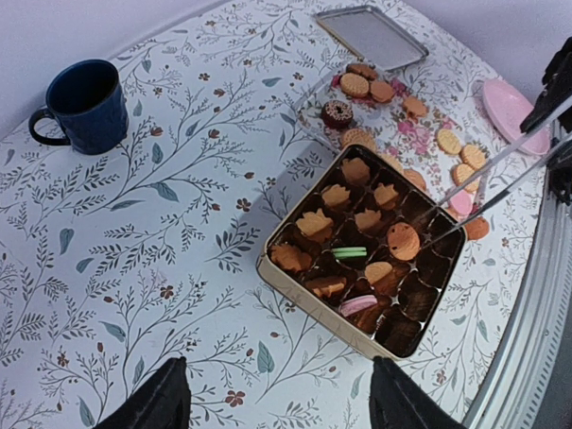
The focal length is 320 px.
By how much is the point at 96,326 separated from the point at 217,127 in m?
0.277

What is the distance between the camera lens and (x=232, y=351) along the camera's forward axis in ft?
0.970

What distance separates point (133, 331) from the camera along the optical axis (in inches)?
11.13

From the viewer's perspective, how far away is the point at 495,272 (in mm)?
396

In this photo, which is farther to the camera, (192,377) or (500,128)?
(500,128)

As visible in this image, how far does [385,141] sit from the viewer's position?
1.442 feet

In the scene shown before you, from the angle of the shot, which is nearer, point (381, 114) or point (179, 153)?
point (179, 153)

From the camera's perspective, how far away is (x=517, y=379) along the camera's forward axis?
1.095 feet

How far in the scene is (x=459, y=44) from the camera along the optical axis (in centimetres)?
64.6

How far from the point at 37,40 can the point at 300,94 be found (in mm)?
386

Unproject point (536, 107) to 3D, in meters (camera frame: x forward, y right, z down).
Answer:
(0.171, 0.177, -0.075)

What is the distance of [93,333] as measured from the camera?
0.271 meters

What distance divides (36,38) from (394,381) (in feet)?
1.646

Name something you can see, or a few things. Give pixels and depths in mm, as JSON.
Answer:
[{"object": "orange cookie", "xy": [404, 241], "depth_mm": 323}]

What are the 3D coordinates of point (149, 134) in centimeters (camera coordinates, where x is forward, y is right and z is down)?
(37.3, -17.1, -10.1)

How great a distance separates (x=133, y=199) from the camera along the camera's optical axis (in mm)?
336

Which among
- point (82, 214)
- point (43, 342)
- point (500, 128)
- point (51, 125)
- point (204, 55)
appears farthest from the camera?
point (500, 128)

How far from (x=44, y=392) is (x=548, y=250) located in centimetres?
75.1
